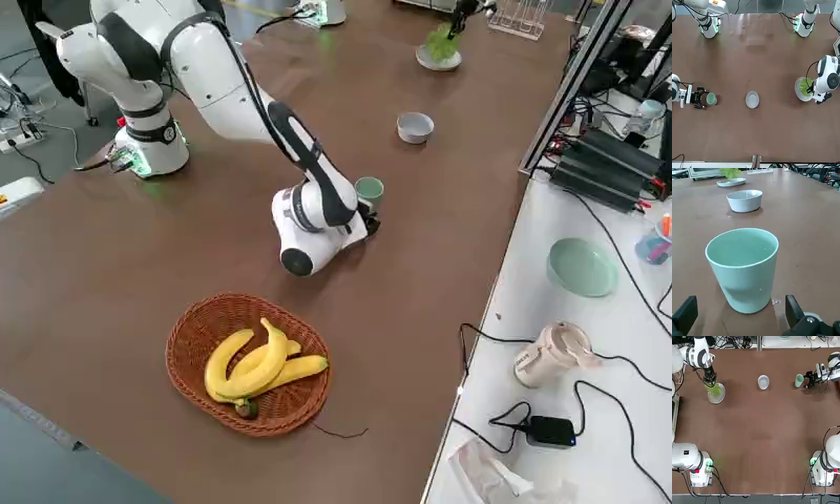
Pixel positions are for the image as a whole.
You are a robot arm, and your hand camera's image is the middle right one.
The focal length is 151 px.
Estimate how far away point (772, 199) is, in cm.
58.0
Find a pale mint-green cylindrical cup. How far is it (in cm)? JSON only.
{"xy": [743, 269], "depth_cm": 13.0}
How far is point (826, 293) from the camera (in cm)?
19.3
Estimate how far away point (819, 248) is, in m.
0.280
